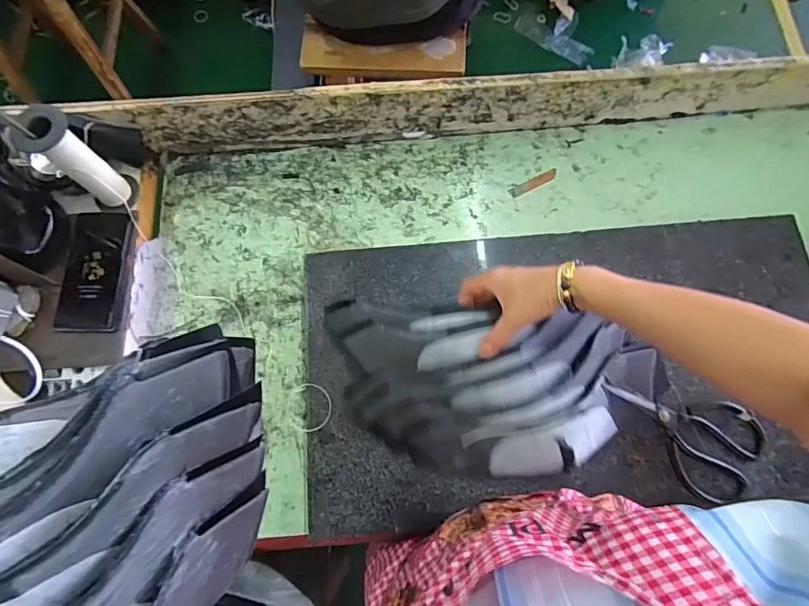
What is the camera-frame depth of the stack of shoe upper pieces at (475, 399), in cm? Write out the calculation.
Opposite edges: (344, 363), (668, 384)
Actual span parallel to the image plane ~ 35.9 cm
Apparent span = sqrt((668 - 344)**2 + (384 - 363)**2) = 325 px
Focal length ~ 460 px
Depth = focal length * actual span / apparent span = 460 * 35.9 / 325 = 50.8 cm
